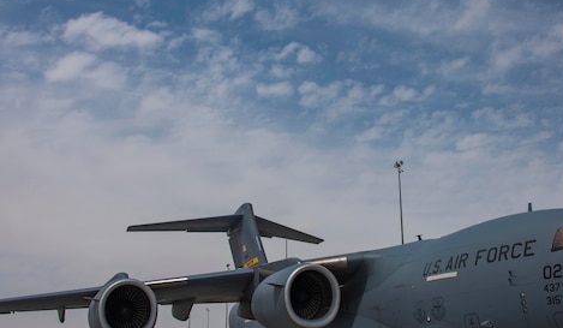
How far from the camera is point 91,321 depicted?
16224 millimetres

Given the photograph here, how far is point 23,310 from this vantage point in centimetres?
1997

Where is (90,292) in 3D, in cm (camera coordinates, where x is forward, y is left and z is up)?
(1844, 483, -326)

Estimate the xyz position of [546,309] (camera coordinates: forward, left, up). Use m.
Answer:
(12.87, -4.82, -2.64)

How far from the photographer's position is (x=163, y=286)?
59.9ft

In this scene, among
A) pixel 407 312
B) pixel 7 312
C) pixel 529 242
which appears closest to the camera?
pixel 529 242

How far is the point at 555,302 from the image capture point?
1274 centimetres

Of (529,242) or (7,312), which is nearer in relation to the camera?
(529,242)

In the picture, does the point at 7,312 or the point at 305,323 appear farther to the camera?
the point at 7,312

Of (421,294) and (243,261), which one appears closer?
(421,294)

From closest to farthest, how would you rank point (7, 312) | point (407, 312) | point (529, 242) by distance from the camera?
point (529, 242) → point (407, 312) → point (7, 312)

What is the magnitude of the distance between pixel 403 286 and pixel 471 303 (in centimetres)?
233

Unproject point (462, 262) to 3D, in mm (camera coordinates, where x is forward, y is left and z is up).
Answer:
(14915, -3788, -2061)

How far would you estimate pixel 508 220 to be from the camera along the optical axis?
14699mm

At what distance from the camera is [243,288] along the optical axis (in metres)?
19.9

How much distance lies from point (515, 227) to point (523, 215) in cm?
49

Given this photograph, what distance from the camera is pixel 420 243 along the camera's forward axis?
1739 centimetres

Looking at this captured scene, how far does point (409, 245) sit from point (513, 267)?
168 inches

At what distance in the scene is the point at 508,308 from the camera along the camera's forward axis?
44.5 feet

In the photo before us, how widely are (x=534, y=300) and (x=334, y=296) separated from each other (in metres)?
5.26

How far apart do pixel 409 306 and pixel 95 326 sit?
23.0 ft

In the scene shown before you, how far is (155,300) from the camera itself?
16.5 m

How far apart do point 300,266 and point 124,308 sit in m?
4.19
